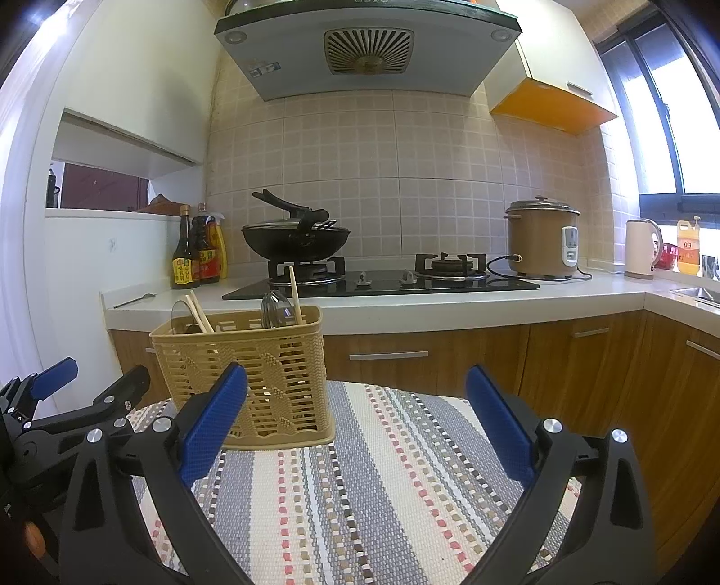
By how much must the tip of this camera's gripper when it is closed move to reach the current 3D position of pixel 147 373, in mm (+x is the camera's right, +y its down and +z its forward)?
(-140, 16, 7)

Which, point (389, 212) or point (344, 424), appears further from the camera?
point (389, 212)

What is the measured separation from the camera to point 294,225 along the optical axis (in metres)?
0.625

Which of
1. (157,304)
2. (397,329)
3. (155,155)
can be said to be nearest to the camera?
(397,329)

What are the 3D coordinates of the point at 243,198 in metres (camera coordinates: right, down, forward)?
(-0.466, -0.382, 1.005)

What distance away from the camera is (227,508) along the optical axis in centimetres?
17.3

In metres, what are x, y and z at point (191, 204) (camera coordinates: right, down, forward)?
(-0.707, -0.375, 0.972)

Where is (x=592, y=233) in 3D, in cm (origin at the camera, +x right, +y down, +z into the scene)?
(117.5, -29.8, 100.2)

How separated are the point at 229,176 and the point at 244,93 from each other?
408 millimetres

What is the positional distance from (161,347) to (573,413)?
886mm

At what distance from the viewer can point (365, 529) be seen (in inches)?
6.38

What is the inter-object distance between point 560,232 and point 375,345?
660mm

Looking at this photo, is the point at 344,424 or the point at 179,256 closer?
the point at 344,424

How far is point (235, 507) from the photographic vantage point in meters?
0.176

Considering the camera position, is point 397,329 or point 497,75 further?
point 497,75

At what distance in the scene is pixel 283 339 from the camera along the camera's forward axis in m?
0.242

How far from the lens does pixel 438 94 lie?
91.5 centimetres

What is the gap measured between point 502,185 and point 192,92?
1343 millimetres

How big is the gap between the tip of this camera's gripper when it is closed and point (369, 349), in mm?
363

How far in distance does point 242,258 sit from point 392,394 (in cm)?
90.0

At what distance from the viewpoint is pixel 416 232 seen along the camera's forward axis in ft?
3.363

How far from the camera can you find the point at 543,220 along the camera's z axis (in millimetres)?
686

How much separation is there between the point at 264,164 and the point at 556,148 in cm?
133.6

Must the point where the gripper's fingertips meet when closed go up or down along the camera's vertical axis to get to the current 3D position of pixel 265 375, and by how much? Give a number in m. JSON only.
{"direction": "down", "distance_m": 0.042}

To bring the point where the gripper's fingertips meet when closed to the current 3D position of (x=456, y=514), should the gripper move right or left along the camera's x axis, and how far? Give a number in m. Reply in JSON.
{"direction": "right", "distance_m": 0.080}

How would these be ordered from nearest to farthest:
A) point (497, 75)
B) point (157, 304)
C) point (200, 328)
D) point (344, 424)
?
point (200, 328) < point (344, 424) < point (157, 304) < point (497, 75)

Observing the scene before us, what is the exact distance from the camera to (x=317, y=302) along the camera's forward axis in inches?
19.75
